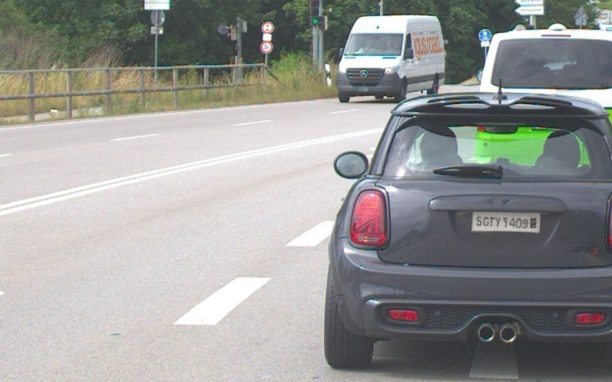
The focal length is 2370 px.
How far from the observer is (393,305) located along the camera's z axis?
11.2 m

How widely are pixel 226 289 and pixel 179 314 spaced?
1.64 m

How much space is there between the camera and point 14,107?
52.5m

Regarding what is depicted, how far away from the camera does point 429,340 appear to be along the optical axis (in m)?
11.3

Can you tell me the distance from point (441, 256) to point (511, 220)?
1.33 feet

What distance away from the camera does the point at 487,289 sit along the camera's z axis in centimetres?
1092

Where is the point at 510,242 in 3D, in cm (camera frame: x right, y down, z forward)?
(97, 24, 1125)

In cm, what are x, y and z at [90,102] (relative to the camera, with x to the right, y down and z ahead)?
(-521, -214, 5743)

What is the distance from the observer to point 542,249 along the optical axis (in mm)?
11210

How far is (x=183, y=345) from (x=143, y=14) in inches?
2543

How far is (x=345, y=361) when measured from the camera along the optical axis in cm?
1152

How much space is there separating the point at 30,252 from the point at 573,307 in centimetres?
856

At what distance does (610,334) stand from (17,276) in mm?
6720

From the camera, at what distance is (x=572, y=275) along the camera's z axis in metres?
11.2

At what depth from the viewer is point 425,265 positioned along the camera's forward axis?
1128 cm

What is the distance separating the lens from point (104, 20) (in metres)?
77.4

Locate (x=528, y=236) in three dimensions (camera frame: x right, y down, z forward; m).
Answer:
(1.06, 0.21, 11.23)

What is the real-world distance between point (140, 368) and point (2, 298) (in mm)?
3455
